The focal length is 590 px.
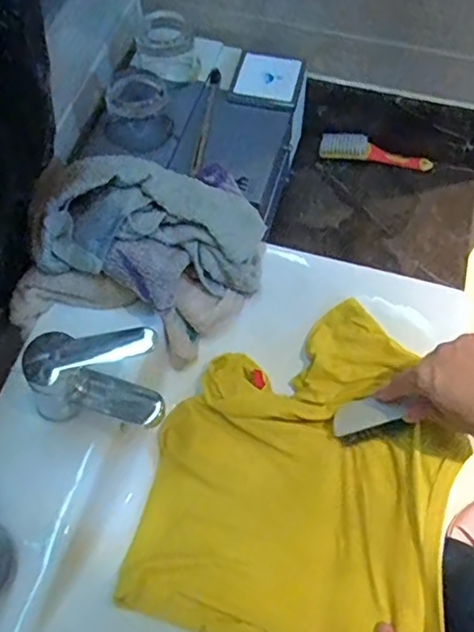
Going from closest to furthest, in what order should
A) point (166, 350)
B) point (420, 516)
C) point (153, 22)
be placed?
point (420, 516) < point (166, 350) < point (153, 22)

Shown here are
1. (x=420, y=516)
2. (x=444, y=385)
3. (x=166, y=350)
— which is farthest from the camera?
(x=166, y=350)

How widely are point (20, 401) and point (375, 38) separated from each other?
0.605 meters

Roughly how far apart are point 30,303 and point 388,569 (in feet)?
1.364

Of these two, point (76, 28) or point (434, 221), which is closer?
point (76, 28)

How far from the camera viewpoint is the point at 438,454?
0.522 m

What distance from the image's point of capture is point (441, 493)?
0.509 m

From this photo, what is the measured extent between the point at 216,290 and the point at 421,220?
1.163ft

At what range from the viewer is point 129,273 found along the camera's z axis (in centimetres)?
54.8

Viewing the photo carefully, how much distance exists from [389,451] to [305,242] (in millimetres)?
335

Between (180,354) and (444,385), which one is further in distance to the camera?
(180,354)

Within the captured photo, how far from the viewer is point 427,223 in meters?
0.804

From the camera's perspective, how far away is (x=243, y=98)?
731mm

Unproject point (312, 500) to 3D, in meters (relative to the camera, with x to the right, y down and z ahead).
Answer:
(0.072, 0.177, 0.564)

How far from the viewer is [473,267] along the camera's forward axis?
1444 millimetres

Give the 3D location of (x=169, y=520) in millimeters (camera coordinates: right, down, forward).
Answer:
(-65, 198, 573)

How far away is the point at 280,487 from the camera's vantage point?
0.579 meters

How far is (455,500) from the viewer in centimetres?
122.5

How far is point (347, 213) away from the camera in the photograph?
2.664 ft

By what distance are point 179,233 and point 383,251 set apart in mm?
333

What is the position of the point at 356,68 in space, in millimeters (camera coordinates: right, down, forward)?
(161, -334, 783)

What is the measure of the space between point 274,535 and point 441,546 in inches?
5.89

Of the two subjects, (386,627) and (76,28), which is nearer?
(386,627)
